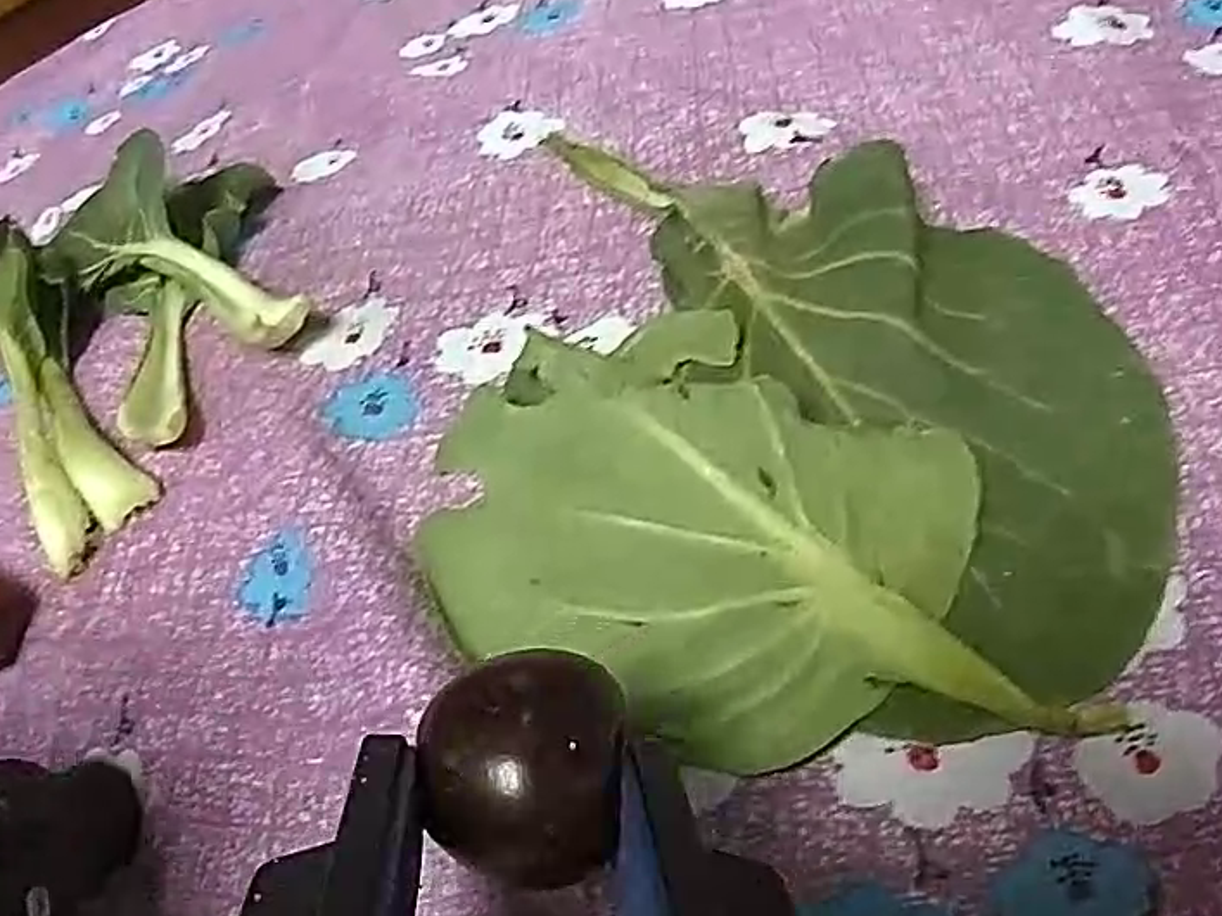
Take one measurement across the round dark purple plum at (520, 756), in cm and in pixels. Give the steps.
Real span ≈ 2.7 cm
Edges: (502, 881), (536, 652)
Span in the image = √((536 - 502)² + (881 - 652)²) = 232 px
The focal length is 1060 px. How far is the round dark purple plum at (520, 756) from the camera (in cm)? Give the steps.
Depth = focal length × real span / span in the image = 1060 × 2.7 / 232 = 12.3 cm
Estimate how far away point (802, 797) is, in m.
0.136
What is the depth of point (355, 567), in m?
0.192
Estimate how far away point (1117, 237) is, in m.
0.178
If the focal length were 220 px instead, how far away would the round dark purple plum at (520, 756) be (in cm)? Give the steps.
Depth = focal length × real span / span in the image = 220 × 2.7 / 232 = 2.6 cm
